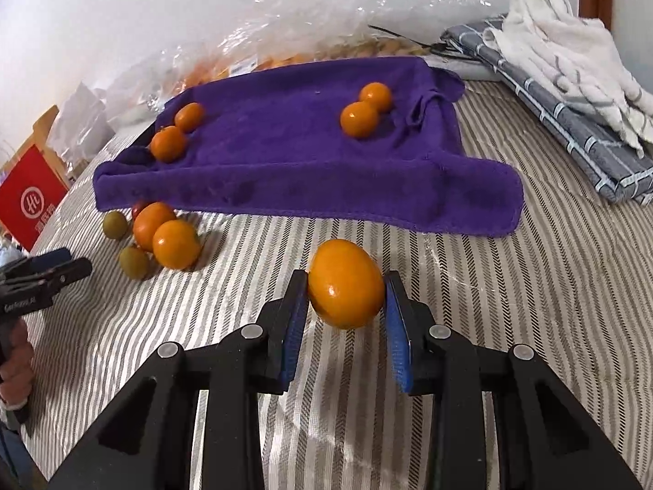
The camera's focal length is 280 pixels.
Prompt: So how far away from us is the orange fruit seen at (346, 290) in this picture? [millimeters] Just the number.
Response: 102

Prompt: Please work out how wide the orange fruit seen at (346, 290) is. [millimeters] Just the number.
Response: 30

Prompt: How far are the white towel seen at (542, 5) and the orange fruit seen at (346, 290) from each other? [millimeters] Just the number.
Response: 333

